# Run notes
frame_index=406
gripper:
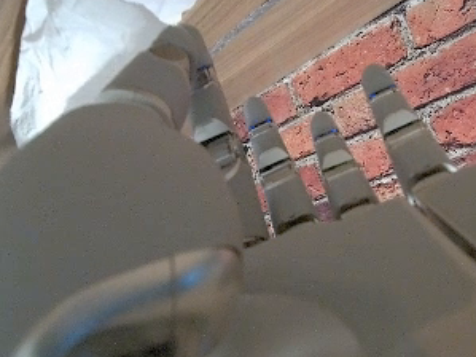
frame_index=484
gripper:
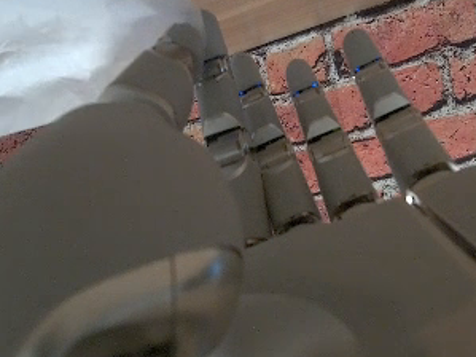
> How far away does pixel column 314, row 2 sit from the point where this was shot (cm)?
It's about 35 cm away.
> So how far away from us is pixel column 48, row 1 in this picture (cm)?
It's roughly 15 cm from the lens.
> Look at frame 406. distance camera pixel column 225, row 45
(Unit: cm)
The camera is 36 cm from pixel column 225, row 45.
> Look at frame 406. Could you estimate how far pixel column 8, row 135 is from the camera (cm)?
35 cm from the camera.
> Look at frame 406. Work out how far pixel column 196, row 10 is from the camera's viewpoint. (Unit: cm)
Around 27 cm.
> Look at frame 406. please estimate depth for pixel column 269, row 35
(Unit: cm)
The camera is 39 cm from pixel column 269, row 35.
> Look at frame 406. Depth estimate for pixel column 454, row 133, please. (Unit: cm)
It's 47 cm away.
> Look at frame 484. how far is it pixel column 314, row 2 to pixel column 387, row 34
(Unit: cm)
Roughly 15 cm in a straight line.
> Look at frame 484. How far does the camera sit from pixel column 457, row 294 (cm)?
Roughly 5 cm.
